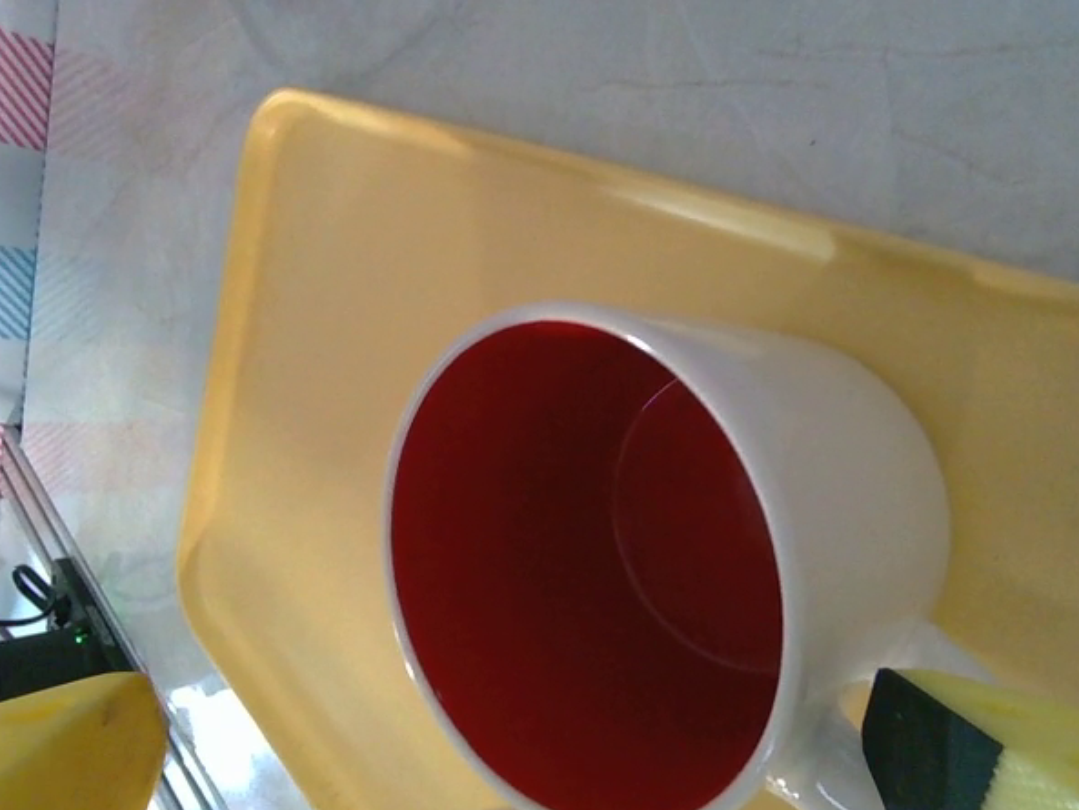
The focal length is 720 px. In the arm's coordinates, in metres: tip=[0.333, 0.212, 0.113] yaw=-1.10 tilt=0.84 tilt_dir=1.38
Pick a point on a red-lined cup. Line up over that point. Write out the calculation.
Red-lined cup: at (566, 565)
Where the gripper would land: (779, 595)
Gap right in the picture ~ -0.040 m
Gap up in the picture ~ 0.007 m
Picture right, in the arm's axes = (cos(yaw), sin(yaw)) = (cos(-1.10), sin(-1.10)) = (0.454, -0.891)
Picture up, in the arm's axes = (-sin(yaw), cos(yaw)) = (0.891, 0.454)
Move = gap right * picture right + gap up * picture up = -0.040 * (0.454, -0.891) + 0.007 * (0.891, 0.454) = (-0.012, 0.039) m
Goal = tip + move = (0.333, 0.212) + (-0.012, 0.039) = (0.321, 0.251) m
Distance to move = sqrt((-0.012)**2 + 0.039**2) = 0.041 m
Already lined up (within 0.02 m)? 0.041 >= 0.02, so no
